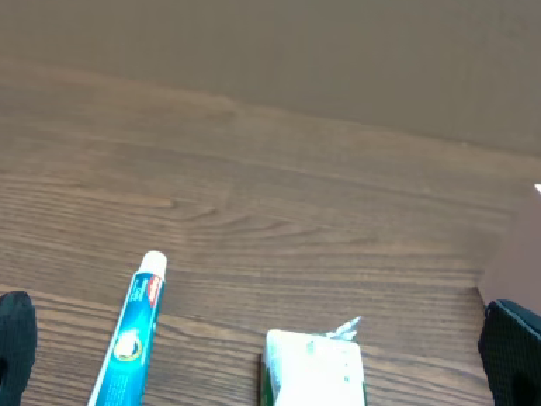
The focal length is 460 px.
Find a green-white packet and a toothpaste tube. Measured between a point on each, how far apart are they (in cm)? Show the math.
Green-white packet: pixel (311, 375), depth ~ 24.5 cm
Toothpaste tube: pixel (127, 365), depth ~ 24.4 cm
Gap in the image plane ~ 9.9 cm
Depth gap = 24.5 - 24.4 = 0.1 cm
Distance = sqrt(gap in the image plane**2 + depth gap**2) = sqrt(9.9**2 + 0.1**2) = 9.9 cm
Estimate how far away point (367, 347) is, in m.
0.305
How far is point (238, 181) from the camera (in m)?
0.448
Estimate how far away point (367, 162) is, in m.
0.532
